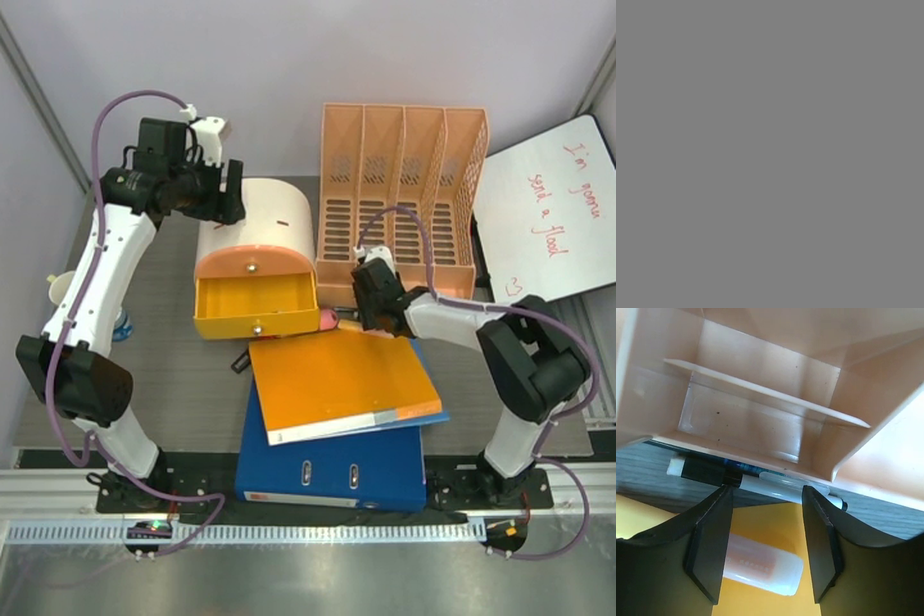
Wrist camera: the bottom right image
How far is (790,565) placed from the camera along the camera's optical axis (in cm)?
14.2

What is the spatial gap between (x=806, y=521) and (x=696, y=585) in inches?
2.59

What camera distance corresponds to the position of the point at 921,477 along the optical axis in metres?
0.168

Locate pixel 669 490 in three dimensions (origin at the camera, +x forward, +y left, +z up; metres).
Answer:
(0.150, 0.060, -0.017)

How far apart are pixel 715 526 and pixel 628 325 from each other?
7.6 centimetres

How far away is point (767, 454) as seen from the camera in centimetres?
15.5

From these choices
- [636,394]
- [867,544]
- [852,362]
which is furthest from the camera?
[852,362]

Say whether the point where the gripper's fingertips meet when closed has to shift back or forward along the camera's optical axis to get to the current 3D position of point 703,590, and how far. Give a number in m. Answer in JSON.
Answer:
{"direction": "back", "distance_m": 0.061}

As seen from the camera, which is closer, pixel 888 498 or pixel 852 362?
pixel 852 362

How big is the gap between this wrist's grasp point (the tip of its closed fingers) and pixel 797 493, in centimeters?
2.0

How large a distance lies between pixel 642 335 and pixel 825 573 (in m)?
0.098

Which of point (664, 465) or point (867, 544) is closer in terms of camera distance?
point (867, 544)

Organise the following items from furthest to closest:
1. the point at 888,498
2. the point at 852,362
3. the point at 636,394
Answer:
1. the point at 888,498
2. the point at 852,362
3. the point at 636,394

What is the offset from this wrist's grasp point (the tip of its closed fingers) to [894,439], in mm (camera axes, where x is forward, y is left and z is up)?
(13, -84, 32)

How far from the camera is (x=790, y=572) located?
14.1 centimetres

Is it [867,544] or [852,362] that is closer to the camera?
[867,544]

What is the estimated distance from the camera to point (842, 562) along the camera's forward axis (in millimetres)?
68

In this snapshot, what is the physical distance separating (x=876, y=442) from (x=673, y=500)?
132mm

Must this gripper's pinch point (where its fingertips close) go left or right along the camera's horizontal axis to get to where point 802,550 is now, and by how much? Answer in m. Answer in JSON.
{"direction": "right", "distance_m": 0.024}

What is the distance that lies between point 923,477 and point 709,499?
142 mm

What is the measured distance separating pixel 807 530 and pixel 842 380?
8.7 centimetres

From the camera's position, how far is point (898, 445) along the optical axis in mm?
163

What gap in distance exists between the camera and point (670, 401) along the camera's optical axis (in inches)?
4.68

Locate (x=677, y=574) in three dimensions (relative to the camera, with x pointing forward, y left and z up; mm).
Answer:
(64, 24, -29)

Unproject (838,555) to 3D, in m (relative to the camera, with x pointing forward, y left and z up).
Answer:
(0.071, -0.020, -0.027)

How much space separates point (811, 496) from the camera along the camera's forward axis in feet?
0.404

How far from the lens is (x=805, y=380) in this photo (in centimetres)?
14.8
